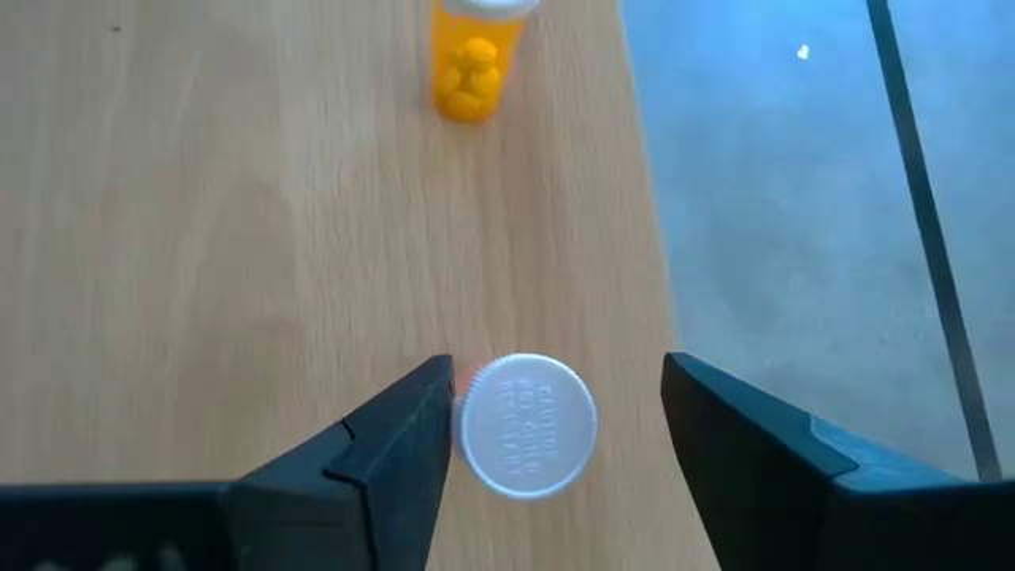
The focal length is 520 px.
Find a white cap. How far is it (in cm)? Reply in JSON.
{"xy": [527, 421], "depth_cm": 9.3}
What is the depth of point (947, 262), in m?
1.318
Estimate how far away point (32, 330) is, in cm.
13.3
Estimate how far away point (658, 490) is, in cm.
16.4
